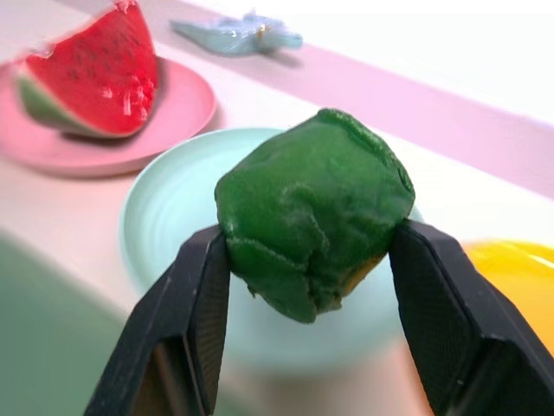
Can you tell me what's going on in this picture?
A black two-fingered gripper holds a lumpy green object over a pale blue-green plate, with a watermelon wedge on a pink plate and a blurry yellow item nearby.
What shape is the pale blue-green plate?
The plate is round.
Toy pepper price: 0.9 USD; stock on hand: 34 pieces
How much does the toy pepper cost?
The toy pepper costs 0.9 USD.
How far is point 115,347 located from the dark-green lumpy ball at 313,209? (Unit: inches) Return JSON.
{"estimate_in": 2}
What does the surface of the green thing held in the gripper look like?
It is wrinkled and lumpy, with creases and folds.
